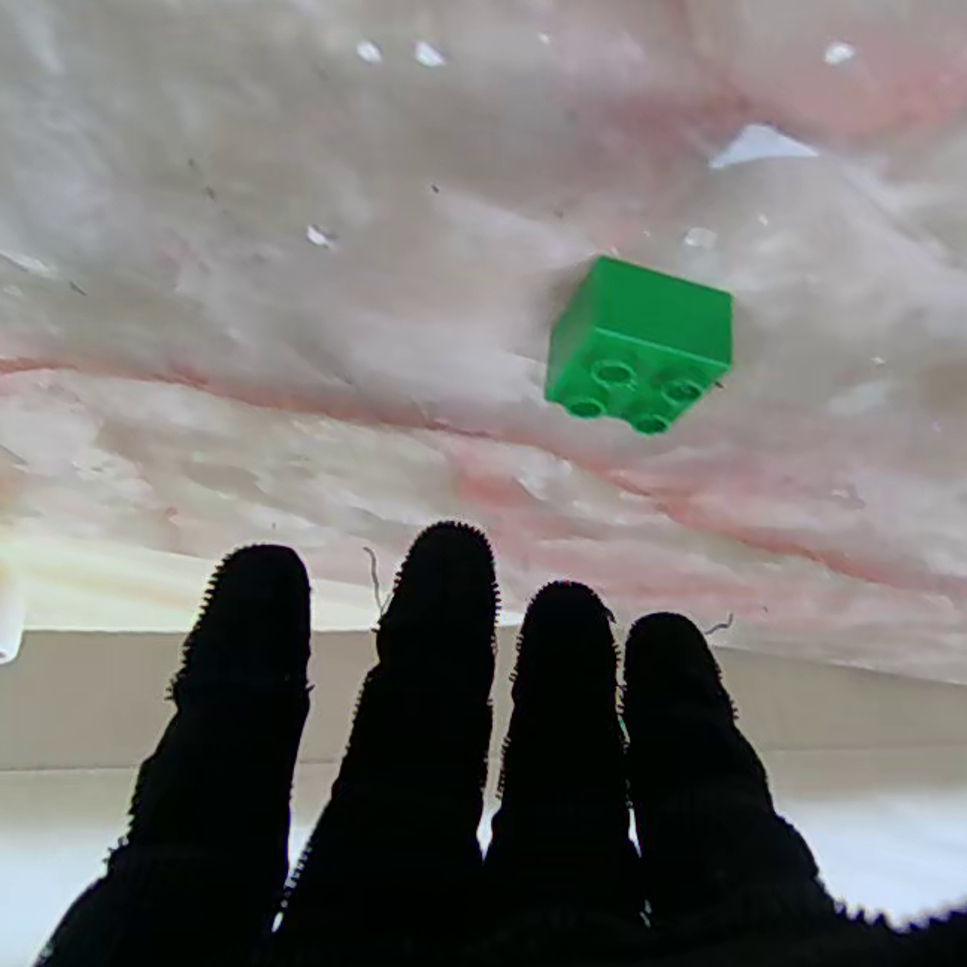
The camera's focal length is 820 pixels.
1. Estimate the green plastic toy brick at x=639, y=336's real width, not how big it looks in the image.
~1.6 in.
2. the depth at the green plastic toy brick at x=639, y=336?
~6.7 in.
